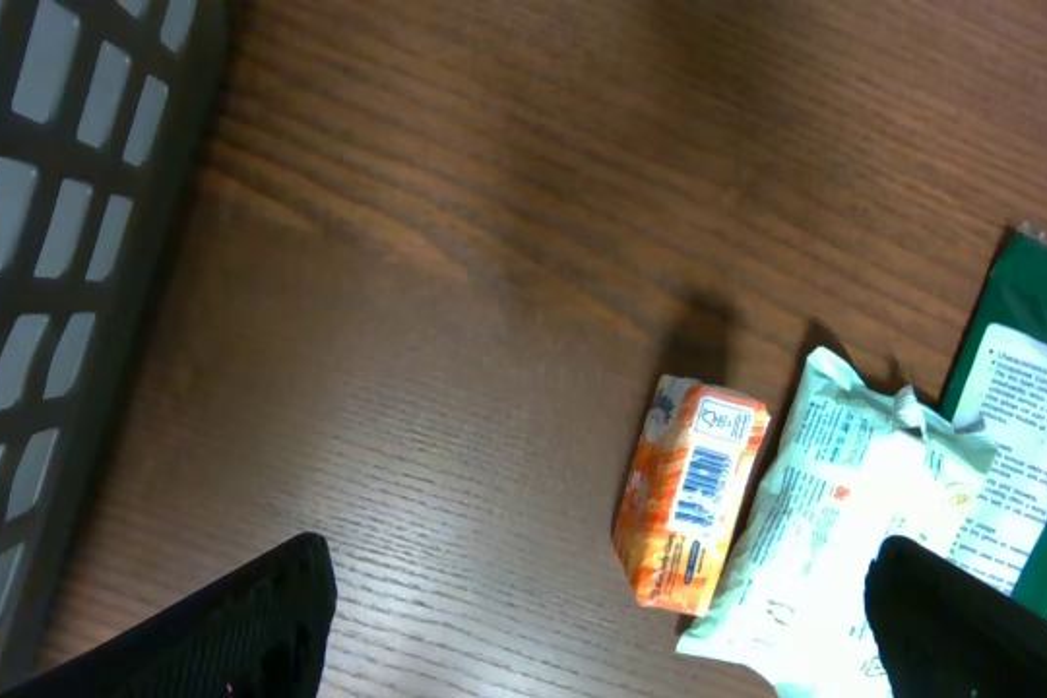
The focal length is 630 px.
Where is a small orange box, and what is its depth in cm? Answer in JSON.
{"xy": [704, 425], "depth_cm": 20.3}
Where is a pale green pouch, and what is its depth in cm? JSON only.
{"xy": [873, 477], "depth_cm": 23.4}
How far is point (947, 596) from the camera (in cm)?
7.4
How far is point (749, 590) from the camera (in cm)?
23.8
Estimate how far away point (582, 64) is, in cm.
24.9
